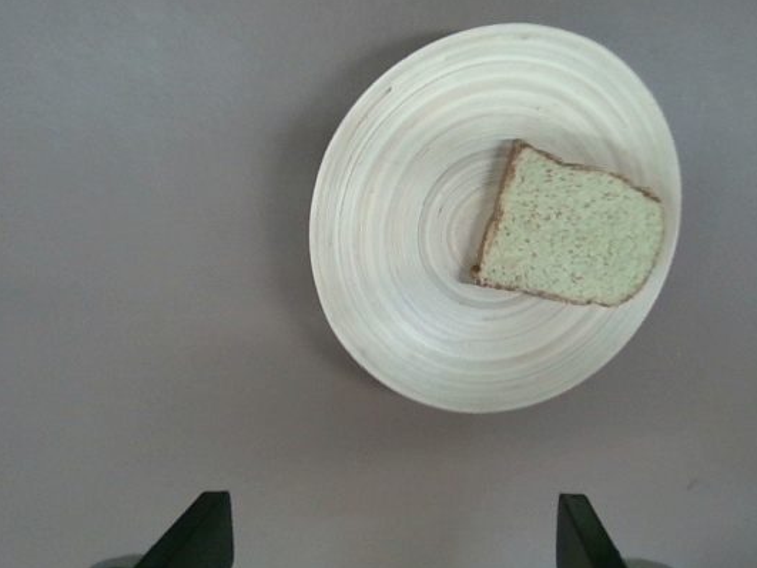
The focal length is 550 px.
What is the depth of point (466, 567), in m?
0.601
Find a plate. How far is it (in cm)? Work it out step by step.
Location: (414, 160)
Opposite edges: (495, 26), (495, 410)
Size in the image = 410 - 26 = 384 px
Physical size ≈ 30.2 cm
Depth = focal length × physical size / size in the image = 550 × 30.2 / 384 = 43.3 cm
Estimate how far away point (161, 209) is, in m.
0.406
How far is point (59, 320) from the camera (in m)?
0.415
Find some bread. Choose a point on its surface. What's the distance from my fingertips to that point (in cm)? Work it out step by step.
Where the fingertips would meet: at (394, 526), depth ≈ 16.4 cm
Bread: at (572, 233), depth ≈ 45.2 cm
Ahead = object depth - fingertip depth = 45.2 - 16.4 = 28.8 cm
Right of the fingertips ≈ 12.7 cm
Down from the fingertips ≈ -13.1 cm
Distance = √(ahead² + right² + down²) = √(28.8² + 12.7² + (-13.1)²) = 34.1 cm
